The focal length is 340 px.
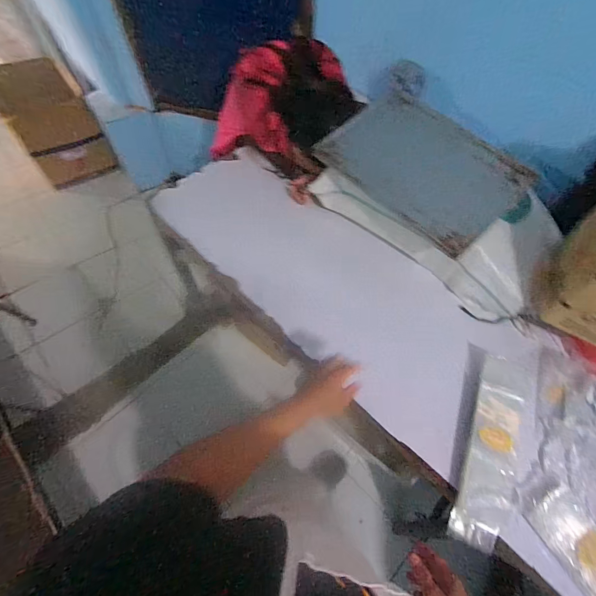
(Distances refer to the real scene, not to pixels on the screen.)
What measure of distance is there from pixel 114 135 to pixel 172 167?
28.5 cm

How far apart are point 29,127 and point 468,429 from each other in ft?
7.998

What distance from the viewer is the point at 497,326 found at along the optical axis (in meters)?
0.814

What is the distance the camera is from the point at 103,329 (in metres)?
1.763

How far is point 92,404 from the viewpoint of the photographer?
141.1 cm

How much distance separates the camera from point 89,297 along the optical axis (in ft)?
6.263

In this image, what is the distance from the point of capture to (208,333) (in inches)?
60.43

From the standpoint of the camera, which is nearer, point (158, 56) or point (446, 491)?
point (446, 491)

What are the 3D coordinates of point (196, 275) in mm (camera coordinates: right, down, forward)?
(-402, -81, 1399)

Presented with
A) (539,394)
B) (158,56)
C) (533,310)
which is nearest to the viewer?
(539,394)

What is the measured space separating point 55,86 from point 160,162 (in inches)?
25.66

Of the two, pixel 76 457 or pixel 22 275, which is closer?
pixel 76 457

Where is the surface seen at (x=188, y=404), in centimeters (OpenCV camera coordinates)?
(-47.8, 47.7, 150.0)

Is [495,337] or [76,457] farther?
[76,457]

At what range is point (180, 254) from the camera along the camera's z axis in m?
1.324

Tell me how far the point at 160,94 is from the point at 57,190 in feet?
2.836

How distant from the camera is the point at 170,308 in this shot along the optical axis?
5.900 ft

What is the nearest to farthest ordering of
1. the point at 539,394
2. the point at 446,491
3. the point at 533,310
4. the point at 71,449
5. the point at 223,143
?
1. the point at 446,491
2. the point at 539,394
3. the point at 533,310
4. the point at 223,143
5. the point at 71,449

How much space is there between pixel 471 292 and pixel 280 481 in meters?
0.636

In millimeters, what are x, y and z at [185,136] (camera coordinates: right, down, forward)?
(-555, -804, 1801)

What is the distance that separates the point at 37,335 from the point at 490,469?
201.3 cm

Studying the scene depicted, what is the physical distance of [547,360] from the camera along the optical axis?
76.2 cm

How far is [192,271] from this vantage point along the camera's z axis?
1385 millimetres
